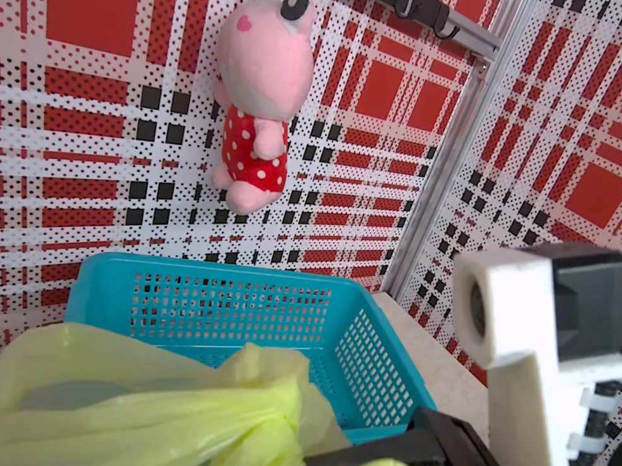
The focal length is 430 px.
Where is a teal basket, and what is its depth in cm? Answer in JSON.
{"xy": [196, 309], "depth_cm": 54.3}
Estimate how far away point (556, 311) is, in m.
0.127
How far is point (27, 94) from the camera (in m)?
0.374
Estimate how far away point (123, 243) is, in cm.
51.9
